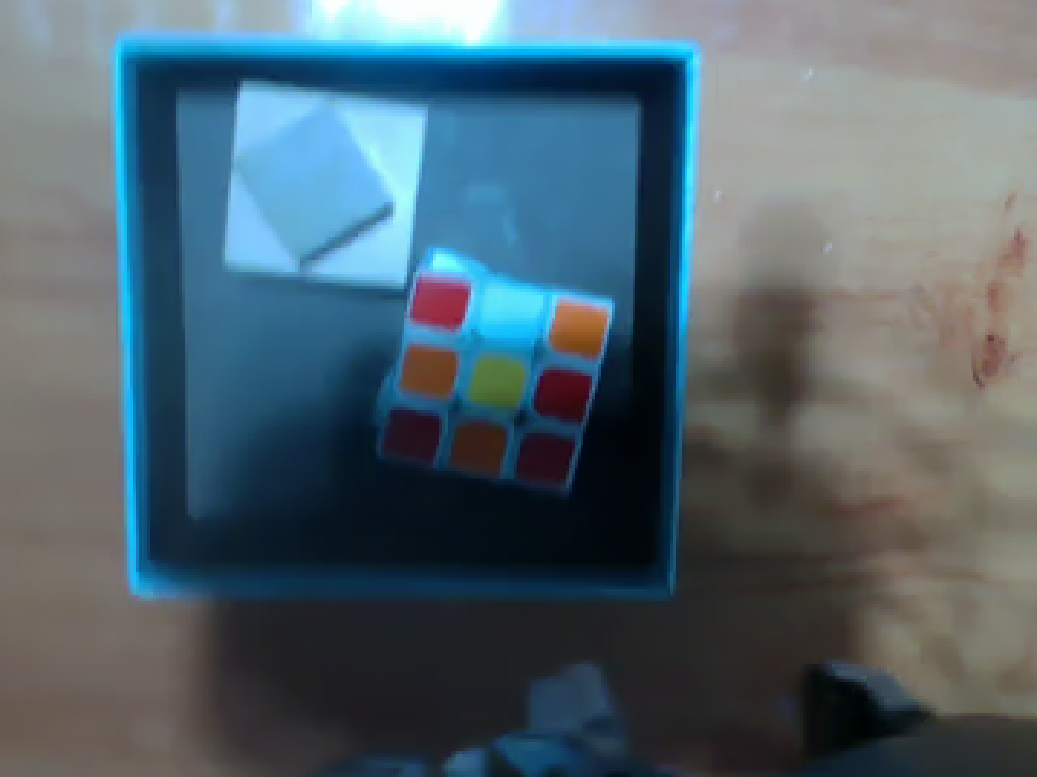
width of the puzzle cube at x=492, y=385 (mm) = 54
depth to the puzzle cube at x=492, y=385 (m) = 0.351
